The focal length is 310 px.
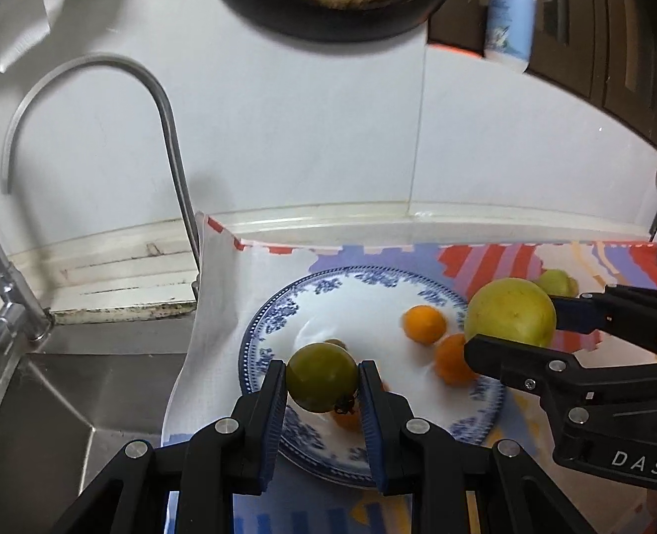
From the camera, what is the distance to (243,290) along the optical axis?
28.4 cm

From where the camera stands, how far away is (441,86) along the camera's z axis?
0.869 ft

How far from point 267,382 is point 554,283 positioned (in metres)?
0.319

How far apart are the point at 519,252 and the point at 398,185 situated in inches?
8.03

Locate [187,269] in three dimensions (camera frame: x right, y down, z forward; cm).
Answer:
(-16.5, 0.0, 33.0)

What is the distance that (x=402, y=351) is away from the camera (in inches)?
9.64

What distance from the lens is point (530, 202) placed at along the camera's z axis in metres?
0.364

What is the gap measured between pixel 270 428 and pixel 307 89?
0.281m

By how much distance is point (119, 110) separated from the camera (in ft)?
0.747

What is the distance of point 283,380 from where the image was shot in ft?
0.346

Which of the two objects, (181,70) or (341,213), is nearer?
(181,70)

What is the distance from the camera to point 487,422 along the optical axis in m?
0.177

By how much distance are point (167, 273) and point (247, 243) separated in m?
0.110

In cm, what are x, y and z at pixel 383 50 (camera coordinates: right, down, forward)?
(5.4, -21.1, 23.9)

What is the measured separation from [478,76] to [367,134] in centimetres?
14.9

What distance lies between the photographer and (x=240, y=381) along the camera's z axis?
20.5 centimetres

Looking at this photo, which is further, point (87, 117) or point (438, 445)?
point (87, 117)

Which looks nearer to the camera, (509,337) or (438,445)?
(438,445)

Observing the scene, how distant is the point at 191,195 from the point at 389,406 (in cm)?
30.0

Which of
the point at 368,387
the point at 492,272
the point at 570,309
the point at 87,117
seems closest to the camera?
the point at 368,387

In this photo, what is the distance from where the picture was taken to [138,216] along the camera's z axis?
0.303 metres

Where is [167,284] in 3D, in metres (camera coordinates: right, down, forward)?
(-0.184, 0.017, 0.315)

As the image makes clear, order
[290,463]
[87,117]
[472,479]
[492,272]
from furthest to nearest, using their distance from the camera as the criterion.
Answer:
[492,272] → [87,117] → [290,463] → [472,479]
